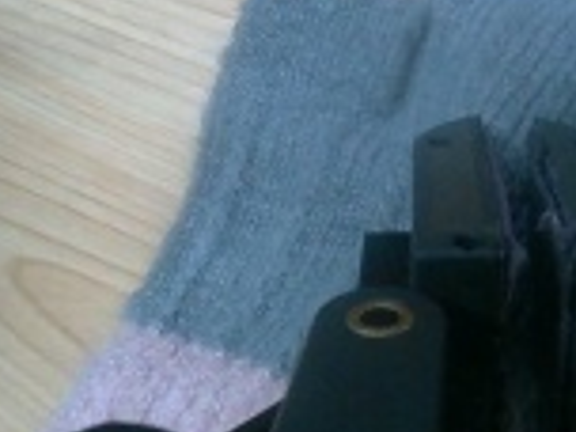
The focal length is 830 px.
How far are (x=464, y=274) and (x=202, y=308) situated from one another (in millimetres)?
72

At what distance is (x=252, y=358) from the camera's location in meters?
0.129

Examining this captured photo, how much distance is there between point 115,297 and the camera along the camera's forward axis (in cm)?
17.5

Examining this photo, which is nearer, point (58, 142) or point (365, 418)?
point (365, 418)

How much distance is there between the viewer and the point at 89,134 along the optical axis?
197 mm

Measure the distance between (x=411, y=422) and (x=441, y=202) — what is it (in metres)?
0.030

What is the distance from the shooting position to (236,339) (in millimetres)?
131

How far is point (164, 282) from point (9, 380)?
0.154ft

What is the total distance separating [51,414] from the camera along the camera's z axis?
16.7cm

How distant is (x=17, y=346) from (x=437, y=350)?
5.09 inches

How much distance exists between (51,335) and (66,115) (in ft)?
0.178

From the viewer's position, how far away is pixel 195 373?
5.27 inches

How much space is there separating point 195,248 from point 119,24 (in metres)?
0.088

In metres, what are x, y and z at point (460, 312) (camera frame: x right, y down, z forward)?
(0.016, 0.009, 0.075)

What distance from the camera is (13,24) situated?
0.222 metres

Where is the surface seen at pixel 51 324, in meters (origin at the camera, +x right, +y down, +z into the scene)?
(-0.046, 0.021, 0.177)

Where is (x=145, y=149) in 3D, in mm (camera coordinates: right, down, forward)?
(-30, -15, 190)

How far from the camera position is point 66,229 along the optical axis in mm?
186

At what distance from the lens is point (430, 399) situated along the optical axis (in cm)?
6.1
